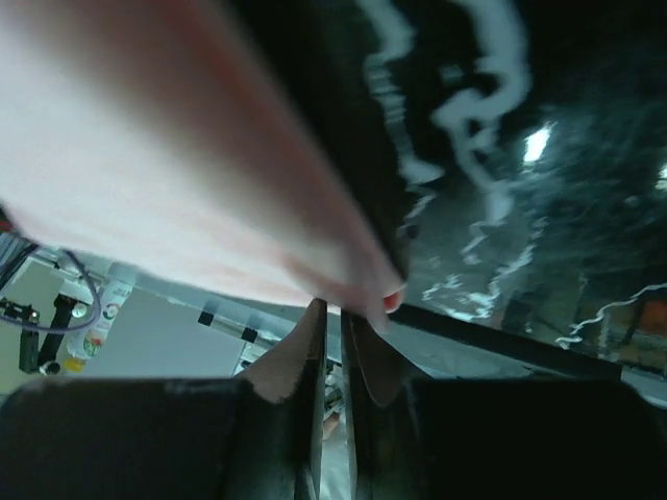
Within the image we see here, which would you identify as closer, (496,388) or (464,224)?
(496,388)

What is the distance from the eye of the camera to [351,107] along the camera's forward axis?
6.5 centimetres

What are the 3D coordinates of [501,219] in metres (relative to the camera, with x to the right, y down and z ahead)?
(0.032, -0.007, 0.080)

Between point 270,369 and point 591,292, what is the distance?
7.6cm

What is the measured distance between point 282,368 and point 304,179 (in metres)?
0.039

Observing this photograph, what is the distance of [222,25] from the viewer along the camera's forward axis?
5.7 centimetres

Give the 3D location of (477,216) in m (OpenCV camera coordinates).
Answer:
(0.028, -0.008, 0.082)

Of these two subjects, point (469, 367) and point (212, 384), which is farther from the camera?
point (469, 367)

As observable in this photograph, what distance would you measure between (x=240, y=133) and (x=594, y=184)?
0.060 metres

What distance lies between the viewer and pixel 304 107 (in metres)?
0.070

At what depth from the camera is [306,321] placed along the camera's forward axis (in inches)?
4.68

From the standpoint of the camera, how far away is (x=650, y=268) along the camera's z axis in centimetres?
7.6

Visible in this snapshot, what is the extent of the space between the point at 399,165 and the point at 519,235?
30mm

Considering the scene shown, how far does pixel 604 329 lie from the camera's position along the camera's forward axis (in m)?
0.115

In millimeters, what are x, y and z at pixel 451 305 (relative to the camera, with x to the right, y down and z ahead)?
(42, 19, 150)

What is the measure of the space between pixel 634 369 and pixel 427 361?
0.159 m

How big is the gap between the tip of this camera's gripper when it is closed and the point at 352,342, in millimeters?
46

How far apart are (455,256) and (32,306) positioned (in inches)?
59.85

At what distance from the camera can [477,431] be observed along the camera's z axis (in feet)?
0.104

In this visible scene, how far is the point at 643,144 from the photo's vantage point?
5.0 centimetres

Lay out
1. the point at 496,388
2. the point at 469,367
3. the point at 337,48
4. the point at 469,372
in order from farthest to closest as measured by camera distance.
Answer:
1. the point at 469,372
2. the point at 469,367
3. the point at 337,48
4. the point at 496,388

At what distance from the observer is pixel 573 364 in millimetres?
177

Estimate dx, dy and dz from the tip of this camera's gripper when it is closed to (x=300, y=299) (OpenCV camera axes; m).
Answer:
(-0.012, -0.002, 0.005)

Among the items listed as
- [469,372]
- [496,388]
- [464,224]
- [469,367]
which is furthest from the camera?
[469,372]

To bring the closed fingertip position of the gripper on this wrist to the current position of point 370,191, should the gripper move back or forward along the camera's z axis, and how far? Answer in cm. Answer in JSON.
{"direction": "back", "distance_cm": 6.0}

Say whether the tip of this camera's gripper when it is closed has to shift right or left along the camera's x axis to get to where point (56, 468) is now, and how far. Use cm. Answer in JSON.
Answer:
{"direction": "left", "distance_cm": 1.9}

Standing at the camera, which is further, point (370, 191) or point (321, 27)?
point (370, 191)
